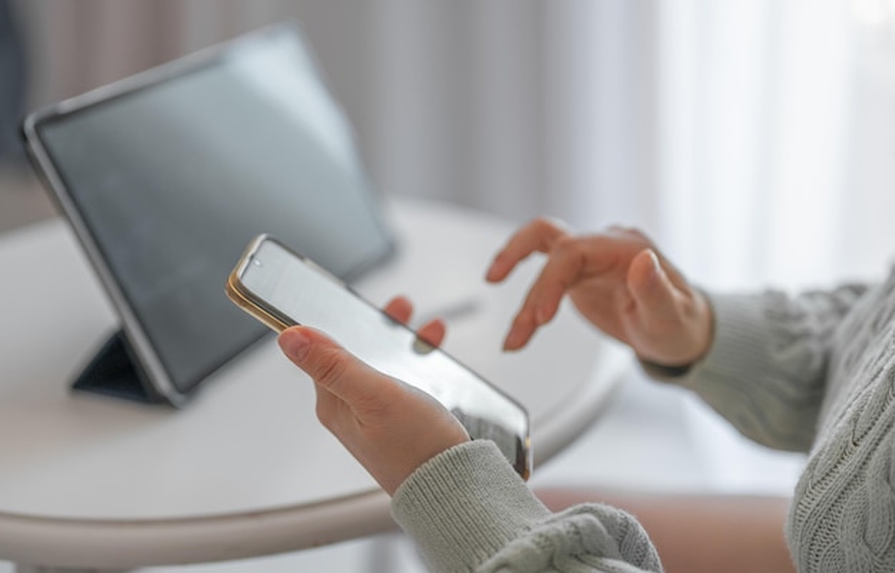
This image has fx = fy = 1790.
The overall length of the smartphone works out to 0.17 m.
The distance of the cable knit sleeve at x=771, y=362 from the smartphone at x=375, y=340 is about 0.25 m.
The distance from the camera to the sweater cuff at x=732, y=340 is 1.01 m.
